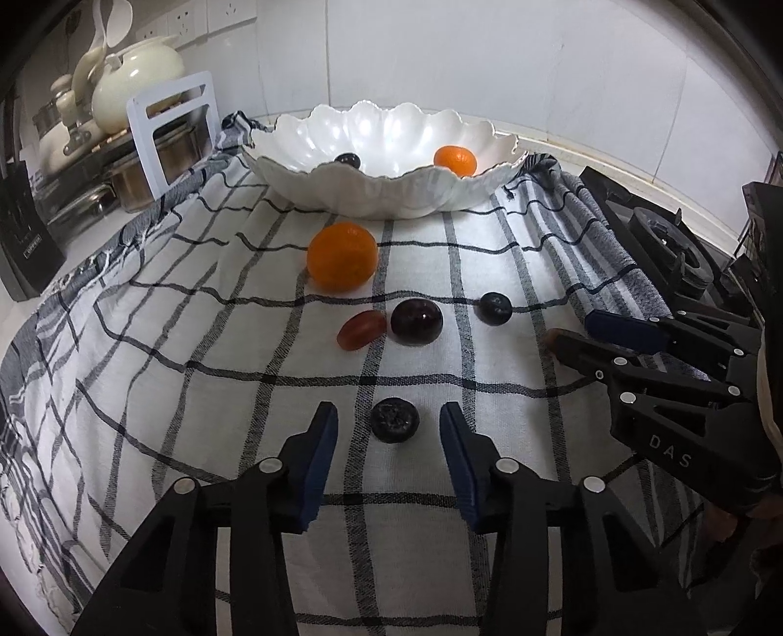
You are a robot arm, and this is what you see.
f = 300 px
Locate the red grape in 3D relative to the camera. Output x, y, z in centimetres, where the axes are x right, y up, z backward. (-1.5, 0.1, -16.3)
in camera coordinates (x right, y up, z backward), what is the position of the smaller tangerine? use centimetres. (6.9, 17.6, -26.6)
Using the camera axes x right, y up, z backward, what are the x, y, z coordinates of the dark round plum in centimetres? (1.5, 0.5, -15.9)
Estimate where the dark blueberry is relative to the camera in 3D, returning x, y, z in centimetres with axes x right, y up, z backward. (0.3, -4.0, -13.3)
